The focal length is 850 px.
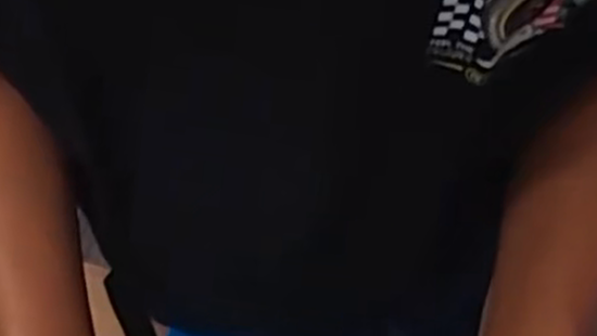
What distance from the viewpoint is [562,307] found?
0.42 m

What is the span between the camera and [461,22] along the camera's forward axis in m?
0.33

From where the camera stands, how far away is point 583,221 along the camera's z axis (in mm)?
433

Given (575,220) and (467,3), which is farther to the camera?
(575,220)

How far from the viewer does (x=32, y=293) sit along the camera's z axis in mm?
433

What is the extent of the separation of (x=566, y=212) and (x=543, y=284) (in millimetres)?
39

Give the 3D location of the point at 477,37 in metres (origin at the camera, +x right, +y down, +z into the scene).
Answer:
(0.068, -0.050, 0.331)

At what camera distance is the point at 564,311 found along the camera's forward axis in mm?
416

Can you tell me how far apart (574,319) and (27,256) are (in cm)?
27.3

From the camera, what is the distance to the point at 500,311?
0.43m

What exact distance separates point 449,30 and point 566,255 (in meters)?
0.15

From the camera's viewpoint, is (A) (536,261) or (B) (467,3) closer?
(B) (467,3)

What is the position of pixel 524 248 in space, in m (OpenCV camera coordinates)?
(0.111, 0.040, 0.434)

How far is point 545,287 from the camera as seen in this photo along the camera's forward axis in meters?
0.42

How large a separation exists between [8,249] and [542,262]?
271 mm

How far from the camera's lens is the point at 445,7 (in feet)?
1.05

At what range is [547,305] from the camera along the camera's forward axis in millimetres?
418

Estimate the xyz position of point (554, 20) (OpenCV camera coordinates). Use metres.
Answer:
(0.100, -0.058, 0.344)
